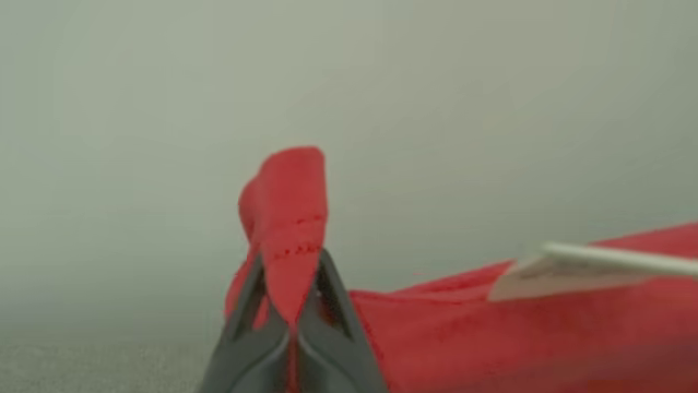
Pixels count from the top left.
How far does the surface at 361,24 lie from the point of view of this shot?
0.333 m

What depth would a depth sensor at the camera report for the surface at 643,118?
0.429 m

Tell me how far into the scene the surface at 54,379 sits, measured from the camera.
0.224 m

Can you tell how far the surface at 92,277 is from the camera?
0.377 m

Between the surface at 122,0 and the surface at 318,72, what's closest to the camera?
the surface at 122,0

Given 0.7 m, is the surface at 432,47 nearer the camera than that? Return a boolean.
true

